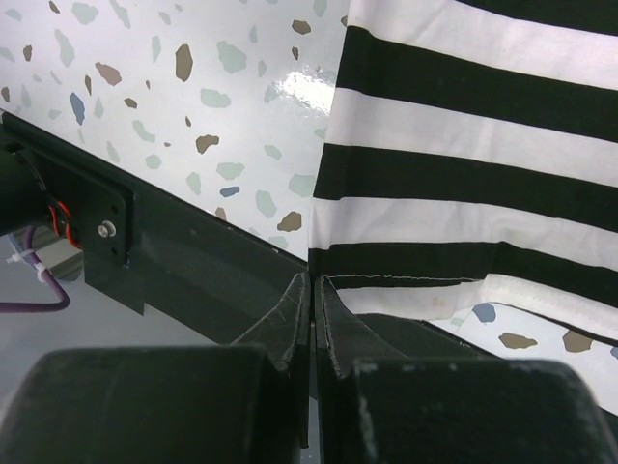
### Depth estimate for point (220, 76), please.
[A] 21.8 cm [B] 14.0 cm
A

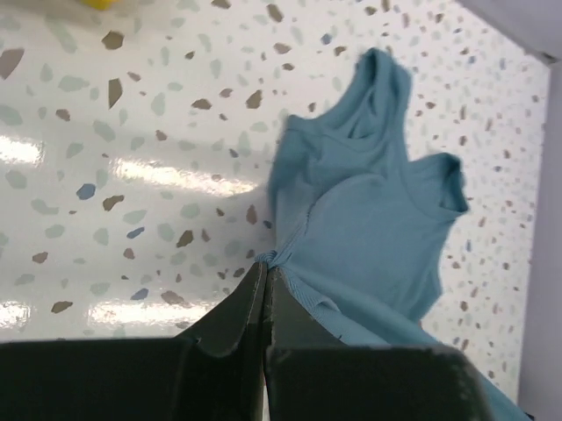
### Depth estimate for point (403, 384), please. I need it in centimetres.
3.1 cm.

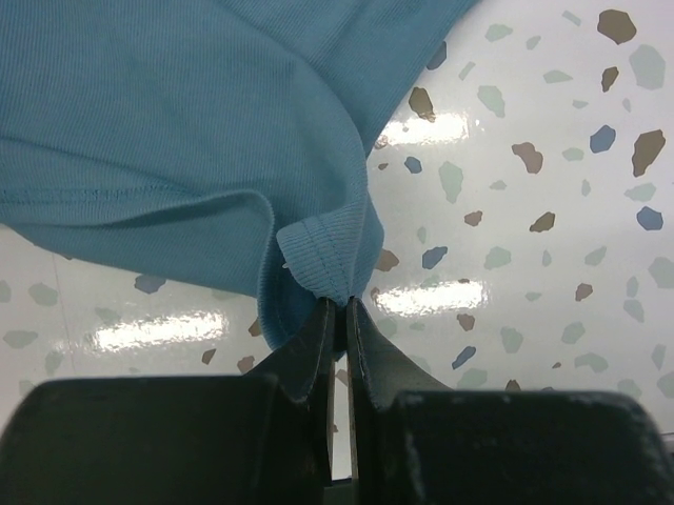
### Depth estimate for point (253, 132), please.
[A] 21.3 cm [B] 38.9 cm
A

